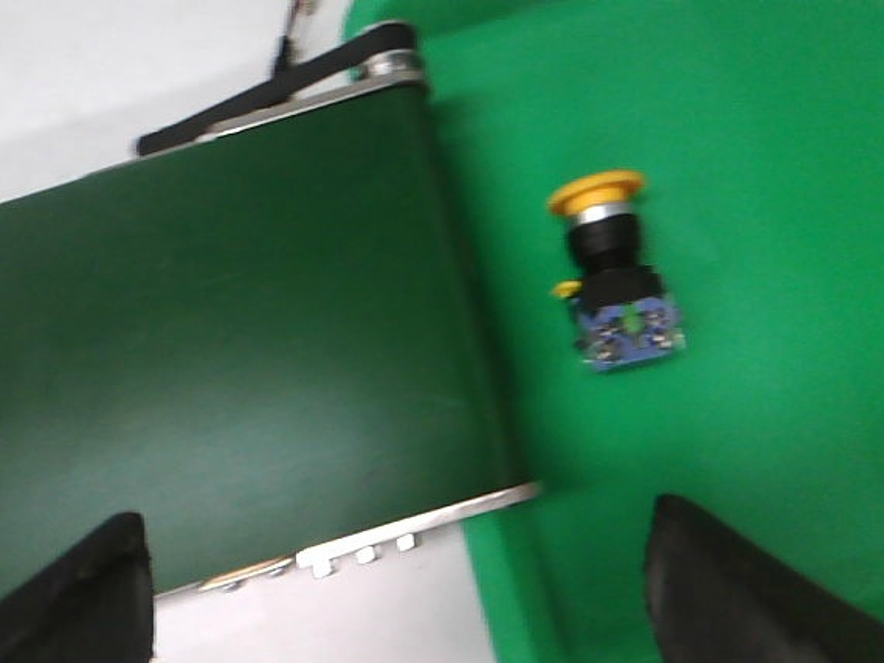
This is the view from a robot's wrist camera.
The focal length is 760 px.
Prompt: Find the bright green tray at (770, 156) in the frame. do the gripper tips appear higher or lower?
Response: The gripper tips are lower in the frame.

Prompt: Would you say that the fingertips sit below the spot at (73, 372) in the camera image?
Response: Yes.

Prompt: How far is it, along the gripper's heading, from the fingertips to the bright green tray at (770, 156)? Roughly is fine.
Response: 25 cm more.

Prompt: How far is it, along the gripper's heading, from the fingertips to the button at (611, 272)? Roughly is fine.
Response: 19 cm more.

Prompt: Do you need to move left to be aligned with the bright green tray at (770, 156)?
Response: no

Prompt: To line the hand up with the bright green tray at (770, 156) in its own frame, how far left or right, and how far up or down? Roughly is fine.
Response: Move the gripper 16 cm right and 3 cm up.

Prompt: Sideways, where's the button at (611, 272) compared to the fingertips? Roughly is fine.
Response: Approximately 8 cm right.

